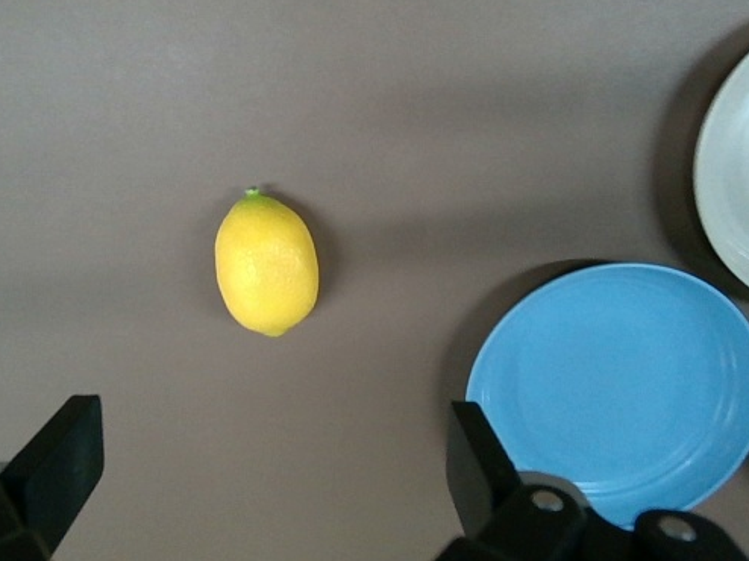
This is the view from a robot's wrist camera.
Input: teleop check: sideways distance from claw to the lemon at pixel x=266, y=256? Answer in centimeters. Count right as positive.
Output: -1.7
